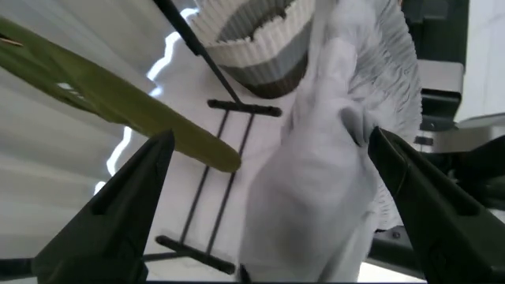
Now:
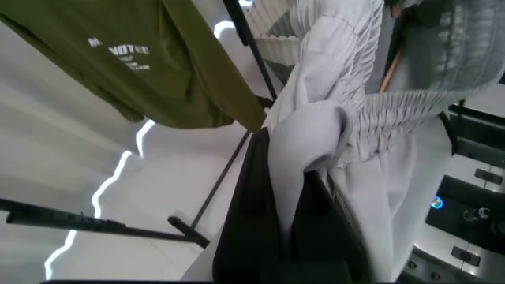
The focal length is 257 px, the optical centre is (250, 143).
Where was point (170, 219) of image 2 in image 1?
[157, 239]
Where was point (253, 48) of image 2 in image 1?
[205, 56]
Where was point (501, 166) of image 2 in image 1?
[431, 130]
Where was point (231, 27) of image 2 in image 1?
[180, 38]
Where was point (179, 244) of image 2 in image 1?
[171, 261]
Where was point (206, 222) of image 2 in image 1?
[194, 233]
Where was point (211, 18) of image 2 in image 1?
[160, 31]
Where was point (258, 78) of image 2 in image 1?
[217, 83]
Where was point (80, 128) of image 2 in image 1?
[43, 167]
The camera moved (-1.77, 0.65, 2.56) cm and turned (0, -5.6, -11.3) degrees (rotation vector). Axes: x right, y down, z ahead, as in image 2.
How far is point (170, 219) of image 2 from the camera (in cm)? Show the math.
In image 1: (157, 239)
Lens distortion: small
Corrected for the turn = (157, 239) rotated by (0, 5.6, 11.3) degrees = (168, 219)
Disparity in x = 168 - 170 = -2 px, too small to triangulate
Estimated depth ≈ 119.4 cm
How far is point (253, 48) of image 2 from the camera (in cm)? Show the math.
In image 1: (205, 56)
Lens distortion: small
Corrected for the turn = (205, 56) rotated by (0, 5.6, 11.3) degrees = (248, 52)
Disparity in x = 248 - 253 = -5 px, too small to triangulate
Estimated depth ≈ 91.2 cm
